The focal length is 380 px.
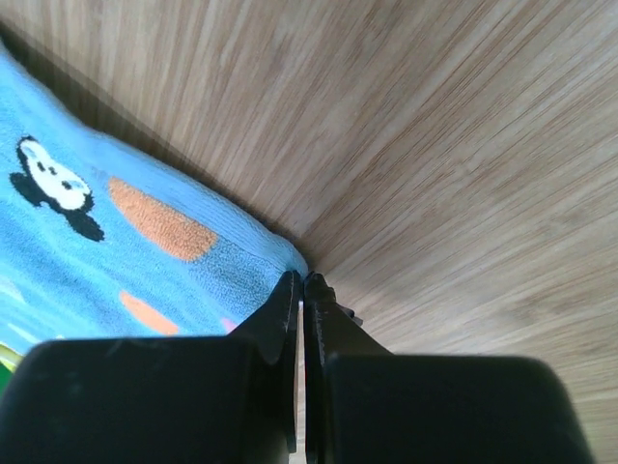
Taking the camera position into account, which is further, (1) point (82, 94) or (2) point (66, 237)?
(2) point (66, 237)

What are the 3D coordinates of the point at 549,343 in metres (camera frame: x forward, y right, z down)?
(0.132, 0.084, 0.039)

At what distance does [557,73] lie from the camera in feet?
0.253

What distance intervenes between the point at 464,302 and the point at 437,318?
0.015m

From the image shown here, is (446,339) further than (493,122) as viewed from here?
Yes

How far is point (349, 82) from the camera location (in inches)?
3.71

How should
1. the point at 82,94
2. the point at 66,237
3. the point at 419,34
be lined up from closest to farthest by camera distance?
the point at 419,34 → the point at 82,94 → the point at 66,237

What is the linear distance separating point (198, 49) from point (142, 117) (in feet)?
0.126

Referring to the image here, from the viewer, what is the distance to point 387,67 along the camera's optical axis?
0.290ft

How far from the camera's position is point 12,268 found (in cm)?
24.0

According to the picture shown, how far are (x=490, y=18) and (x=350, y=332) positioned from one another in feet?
0.235

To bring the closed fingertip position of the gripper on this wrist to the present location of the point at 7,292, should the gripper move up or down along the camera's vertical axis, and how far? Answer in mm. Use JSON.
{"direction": "down", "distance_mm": 28}

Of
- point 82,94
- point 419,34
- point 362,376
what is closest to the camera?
point 362,376

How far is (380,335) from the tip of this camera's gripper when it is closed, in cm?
4.8

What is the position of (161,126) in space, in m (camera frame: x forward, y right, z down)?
(0.128, -0.051, -0.036)

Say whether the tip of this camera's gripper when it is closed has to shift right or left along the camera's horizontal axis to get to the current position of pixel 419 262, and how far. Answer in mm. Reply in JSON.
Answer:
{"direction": "right", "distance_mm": 40}

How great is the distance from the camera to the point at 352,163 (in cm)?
11.0

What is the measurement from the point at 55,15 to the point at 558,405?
0.150 metres

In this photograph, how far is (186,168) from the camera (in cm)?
13.8

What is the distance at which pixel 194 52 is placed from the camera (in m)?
0.104

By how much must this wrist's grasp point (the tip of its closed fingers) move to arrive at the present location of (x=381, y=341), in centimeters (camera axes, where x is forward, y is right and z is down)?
(2.2, 3.5, 3.2)

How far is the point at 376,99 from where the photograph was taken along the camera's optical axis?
9.5 centimetres

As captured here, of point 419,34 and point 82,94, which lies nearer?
point 419,34

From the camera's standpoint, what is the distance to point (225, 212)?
0.138 m

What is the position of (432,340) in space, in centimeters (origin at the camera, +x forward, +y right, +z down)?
(15.5, 5.0, 4.5)

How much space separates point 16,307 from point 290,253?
0.298 meters

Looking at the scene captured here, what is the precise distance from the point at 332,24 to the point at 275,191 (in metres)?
0.058
